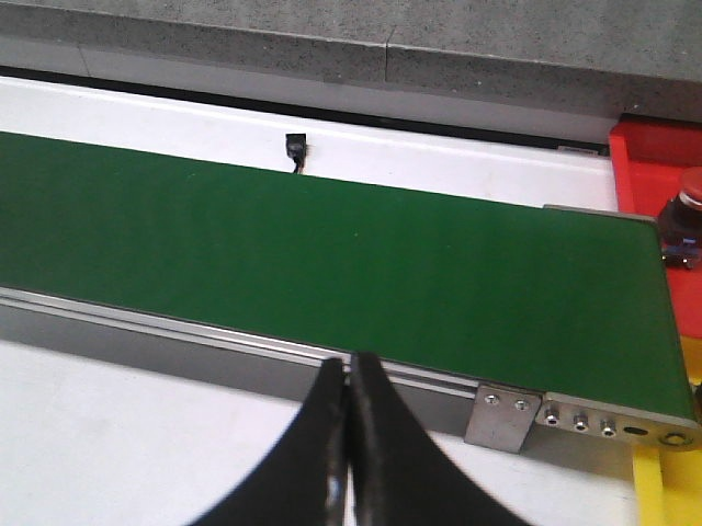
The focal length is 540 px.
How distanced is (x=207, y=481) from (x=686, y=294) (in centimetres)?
37.0

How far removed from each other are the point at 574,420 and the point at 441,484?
0.823 feet

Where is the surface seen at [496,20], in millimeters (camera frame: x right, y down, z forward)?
(145, -224, 531)

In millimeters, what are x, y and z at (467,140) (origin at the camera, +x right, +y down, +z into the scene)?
(124, -113, 558)

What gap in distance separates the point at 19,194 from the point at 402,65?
34.0 centimetres

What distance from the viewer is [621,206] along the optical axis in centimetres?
44.5

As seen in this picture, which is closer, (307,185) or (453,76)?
(307,185)

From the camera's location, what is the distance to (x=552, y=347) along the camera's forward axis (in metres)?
0.306

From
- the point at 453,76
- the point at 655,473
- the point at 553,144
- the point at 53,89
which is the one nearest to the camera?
the point at 655,473

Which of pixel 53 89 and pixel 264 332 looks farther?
pixel 53 89

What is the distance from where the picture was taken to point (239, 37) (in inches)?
21.05

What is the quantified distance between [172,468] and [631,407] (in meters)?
0.265

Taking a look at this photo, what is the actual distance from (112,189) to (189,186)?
0.058 metres

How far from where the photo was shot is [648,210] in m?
0.481

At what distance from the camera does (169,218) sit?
38.5 cm

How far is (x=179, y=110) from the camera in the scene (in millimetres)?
610

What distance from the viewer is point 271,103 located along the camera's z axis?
1.964 feet

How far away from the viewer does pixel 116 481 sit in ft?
1.087

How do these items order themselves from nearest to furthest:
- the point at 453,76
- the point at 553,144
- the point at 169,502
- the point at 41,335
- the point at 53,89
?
1. the point at 169,502
2. the point at 41,335
3. the point at 453,76
4. the point at 553,144
5. the point at 53,89

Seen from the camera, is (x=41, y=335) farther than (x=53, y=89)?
No

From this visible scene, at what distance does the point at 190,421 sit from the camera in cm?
35.7

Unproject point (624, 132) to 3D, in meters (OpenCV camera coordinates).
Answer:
(0.258, -0.110, 0.508)

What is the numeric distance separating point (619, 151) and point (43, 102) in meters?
0.616
